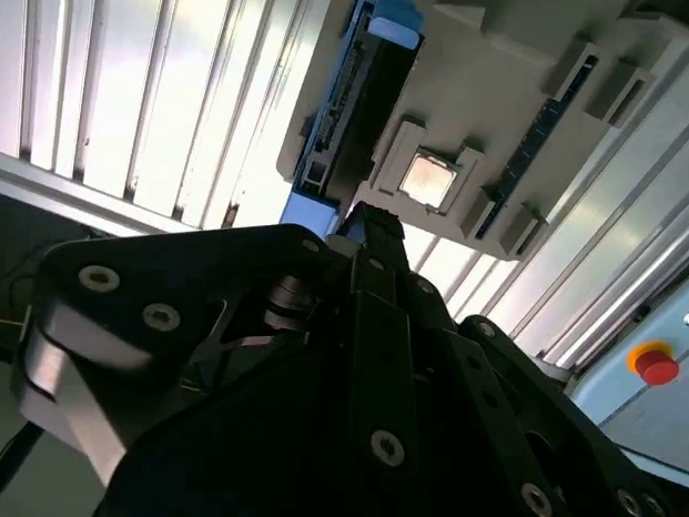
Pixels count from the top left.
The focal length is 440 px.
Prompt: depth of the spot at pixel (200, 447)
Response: ~2.4 in

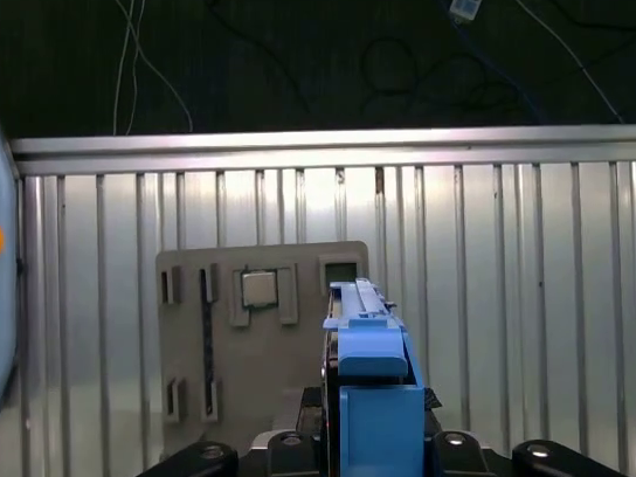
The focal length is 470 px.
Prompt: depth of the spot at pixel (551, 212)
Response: ~18.2 in

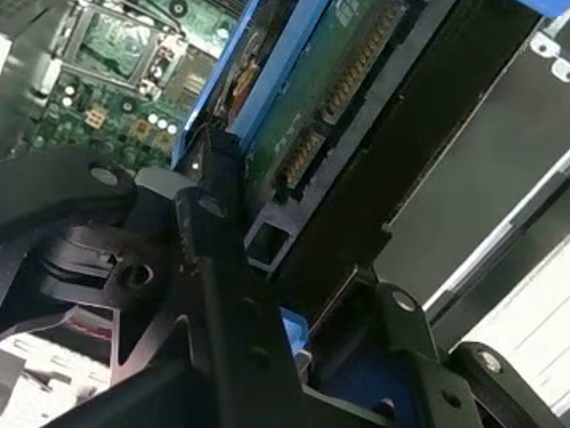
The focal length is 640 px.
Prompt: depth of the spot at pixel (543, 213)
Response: ~11.7 in

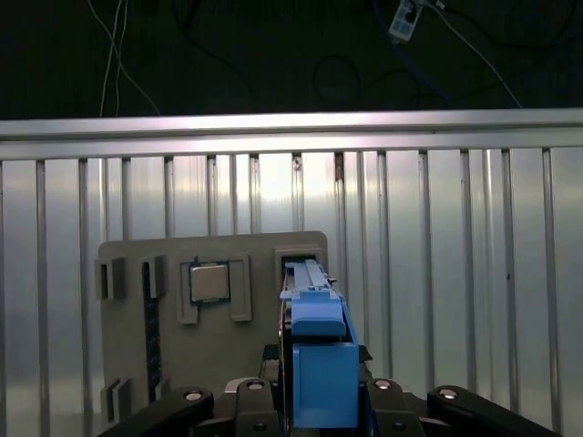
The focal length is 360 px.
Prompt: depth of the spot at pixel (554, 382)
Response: ~13.5 in

